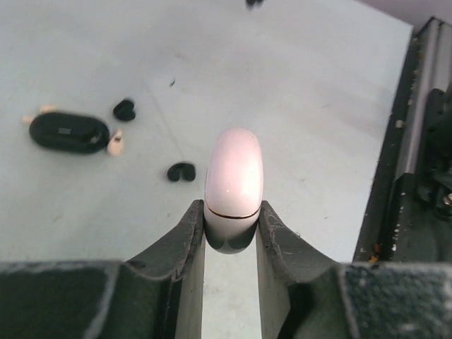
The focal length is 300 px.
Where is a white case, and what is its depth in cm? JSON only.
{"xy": [234, 180], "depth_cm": 11.4}
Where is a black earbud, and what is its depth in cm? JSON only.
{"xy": [124, 109], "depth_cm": 30.3}
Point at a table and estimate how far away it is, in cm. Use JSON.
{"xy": [305, 85], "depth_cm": 39.1}
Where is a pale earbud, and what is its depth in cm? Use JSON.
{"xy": [115, 143], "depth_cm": 27.8}
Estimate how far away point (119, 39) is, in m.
0.368
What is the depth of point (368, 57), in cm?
44.9
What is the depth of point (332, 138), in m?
0.352
